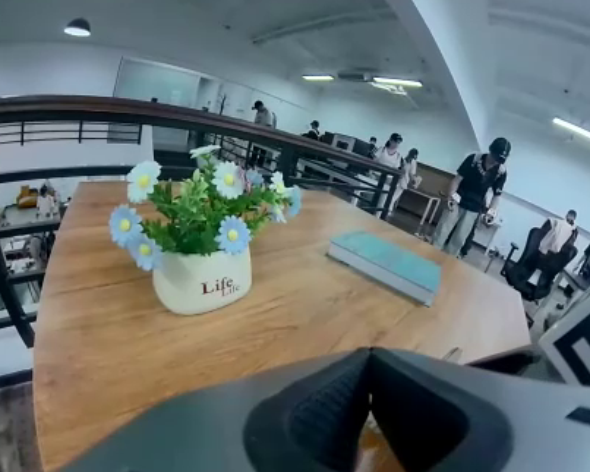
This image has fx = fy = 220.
**Question:** I'm wondering how far the spot at pixel (359, 134) is from the spot at pixel (220, 266).
1. 131.8 inches 2. 231.5 inches
**Answer:** 2. 231.5 inches

**Question:** Depth estimate for the spot at pixel (551, 142), please.
1. 129.8 inches 2. 85.8 inches 3. 196.4 inches
**Answer:** 2. 85.8 inches

**Question:** In this picture, how far from the camera is the spot at pixel (278, 311)?
1. 5.7 inches 2. 11.7 inches 3. 23.9 inches
**Answer:** 2. 11.7 inches

